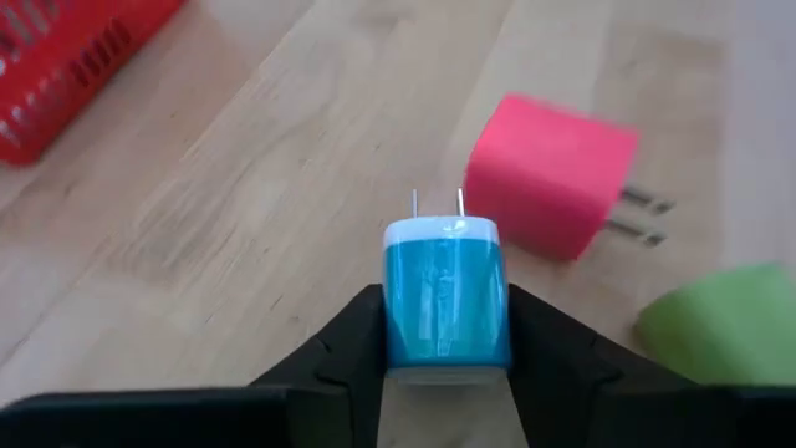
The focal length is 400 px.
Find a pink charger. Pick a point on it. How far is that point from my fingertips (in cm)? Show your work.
Where the fingertips would meet: pixel (438, 298), depth ≈ 11.0 cm
Pink charger: pixel (547, 176), depth ≈ 10.4 cm
Forward = object depth - fingertip depth = 10.4 - 11.0 = -0.6 cm
Right of the fingertips ≈ 2.8 cm
Down from the fingertips ≈ -3.3 cm
Distance = √(forward² + right² + down²) = √((-0.6)² + 2.8² + (-3.3)²) = 4.4 cm
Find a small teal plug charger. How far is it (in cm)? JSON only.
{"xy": [444, 296], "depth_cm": 8.7}
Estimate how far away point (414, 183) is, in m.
0.143
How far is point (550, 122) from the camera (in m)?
0.111
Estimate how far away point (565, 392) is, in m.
0.067
